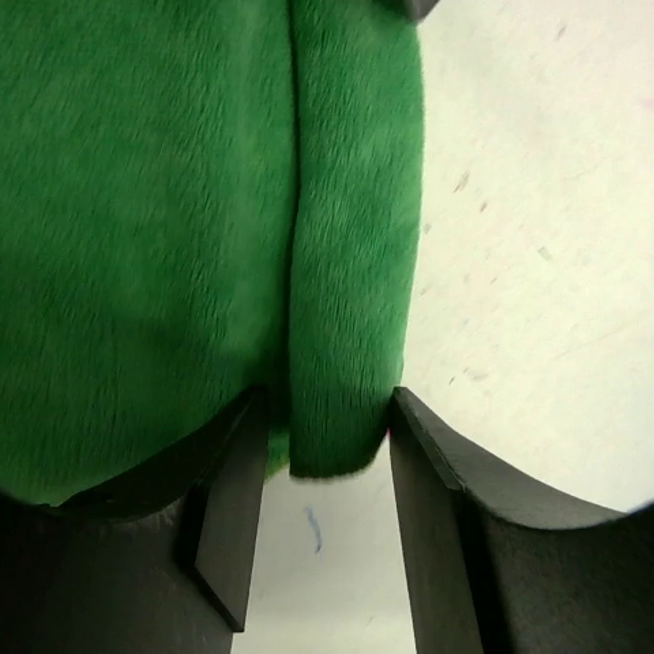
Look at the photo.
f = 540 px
Query: left or right for the green towel near [151, 200]
Result: left
Query: Compute the distance along the gripper's forward axis from the finger tips to the green towel near [151, 200]. Answer in mm.
Result: 12
